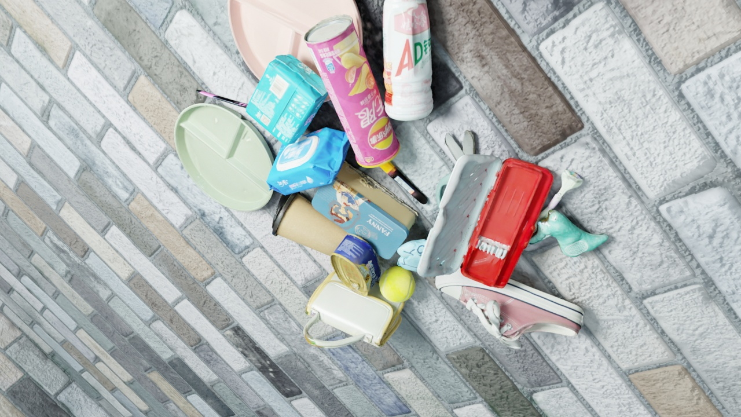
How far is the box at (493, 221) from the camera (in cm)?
76.5
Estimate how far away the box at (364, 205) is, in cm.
90.1
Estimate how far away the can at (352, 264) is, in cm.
93.6
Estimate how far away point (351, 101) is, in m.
0.72
